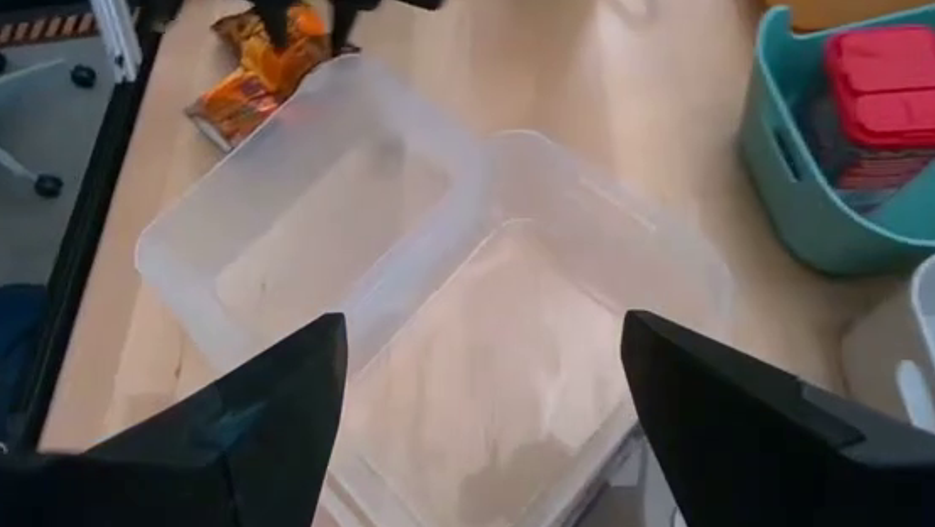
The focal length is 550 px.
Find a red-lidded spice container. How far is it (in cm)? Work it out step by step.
Pixel: (895, 119)
Edges: (848, 32), (912, 176)
Size in pixels = √((912 - 848)² + (176 - 32)²) = 158 px
Real size ≈ 7.6 cm
Distance from the camera = focal length · real size / size in pixels = 550 · 7.6 / 158 = 26.5 cm
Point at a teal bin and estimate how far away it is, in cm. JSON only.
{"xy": [849, 244], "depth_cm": 25.5}
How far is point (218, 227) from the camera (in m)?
0.367
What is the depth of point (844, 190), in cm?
28.3
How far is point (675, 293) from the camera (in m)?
0.286
